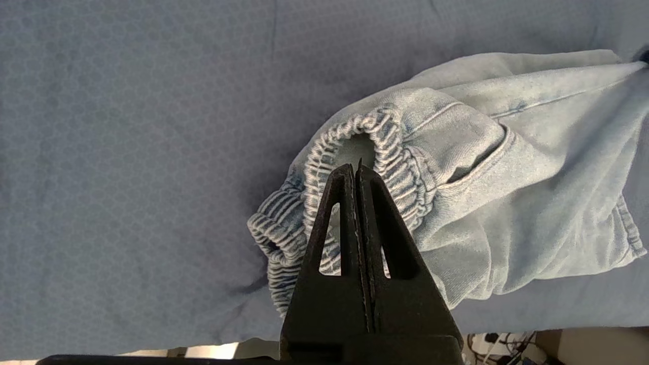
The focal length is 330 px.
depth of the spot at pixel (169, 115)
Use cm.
Maybe 22.6 centimetres.

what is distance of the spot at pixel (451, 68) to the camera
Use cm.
27.9 centimetres.

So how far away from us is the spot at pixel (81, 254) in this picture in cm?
Roughly 21.9 centimetres.

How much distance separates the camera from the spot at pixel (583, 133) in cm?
Estimated at 32.3 centimetres.

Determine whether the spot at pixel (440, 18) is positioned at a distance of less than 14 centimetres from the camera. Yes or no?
no

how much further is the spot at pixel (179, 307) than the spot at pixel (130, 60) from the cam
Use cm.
The spot at pixel (179, 307) is 3.7 centimetres farther back.

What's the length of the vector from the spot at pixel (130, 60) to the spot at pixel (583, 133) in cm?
That's roughly 40.4 centimetres.

